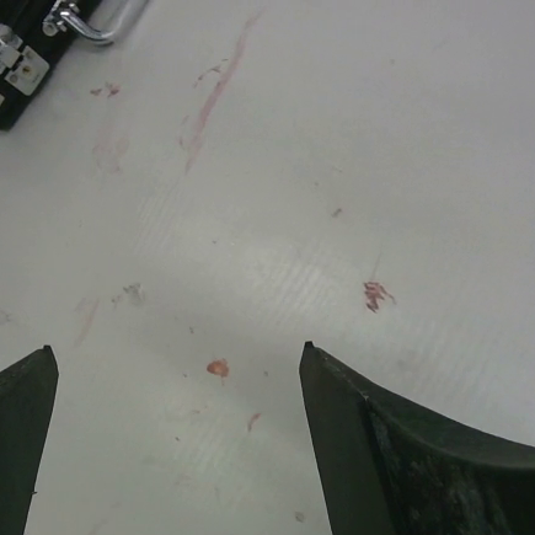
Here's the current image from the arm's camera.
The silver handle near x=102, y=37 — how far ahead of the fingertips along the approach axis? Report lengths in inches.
10.9 inches
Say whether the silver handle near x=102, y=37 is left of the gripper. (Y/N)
Y
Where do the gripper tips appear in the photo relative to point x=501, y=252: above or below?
below
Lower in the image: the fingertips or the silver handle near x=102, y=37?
the fingertips
